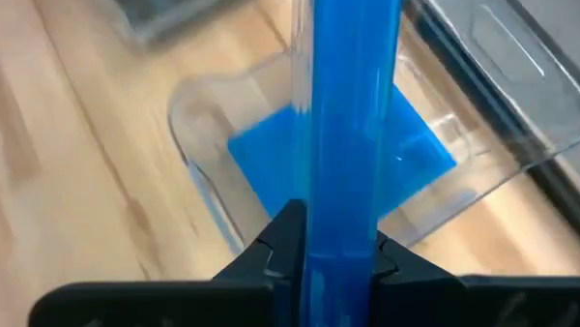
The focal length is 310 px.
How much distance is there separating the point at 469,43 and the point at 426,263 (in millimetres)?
364

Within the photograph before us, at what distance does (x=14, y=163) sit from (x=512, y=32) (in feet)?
1.765

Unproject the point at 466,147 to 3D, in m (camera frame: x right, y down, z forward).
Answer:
(0.181, -0.016, 0.322)

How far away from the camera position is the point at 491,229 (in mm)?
310

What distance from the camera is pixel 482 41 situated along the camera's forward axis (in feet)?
1.141

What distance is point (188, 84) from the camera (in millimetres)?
321

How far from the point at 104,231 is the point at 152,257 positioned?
0.166ft

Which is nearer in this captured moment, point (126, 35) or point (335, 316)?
point (335, 316)

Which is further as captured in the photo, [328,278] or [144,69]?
[144,69]

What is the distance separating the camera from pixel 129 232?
0.933 ft

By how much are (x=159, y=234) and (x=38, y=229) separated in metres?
0.110

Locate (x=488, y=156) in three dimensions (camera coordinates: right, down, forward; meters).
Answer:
(0.205, -0.007, 0.323)

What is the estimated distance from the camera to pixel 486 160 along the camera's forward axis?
32.2cm

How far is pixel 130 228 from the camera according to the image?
28.5 centimetres

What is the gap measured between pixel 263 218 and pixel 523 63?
32.9 centimetres

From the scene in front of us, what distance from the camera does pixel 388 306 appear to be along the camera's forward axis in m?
0.055

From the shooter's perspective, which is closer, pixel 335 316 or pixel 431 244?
pixel 335 316

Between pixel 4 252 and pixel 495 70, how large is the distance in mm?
517

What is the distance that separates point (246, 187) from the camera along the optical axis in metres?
0.300

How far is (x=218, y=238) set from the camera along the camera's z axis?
11.34 inches

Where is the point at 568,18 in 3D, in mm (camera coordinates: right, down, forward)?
(324, -168, 364)
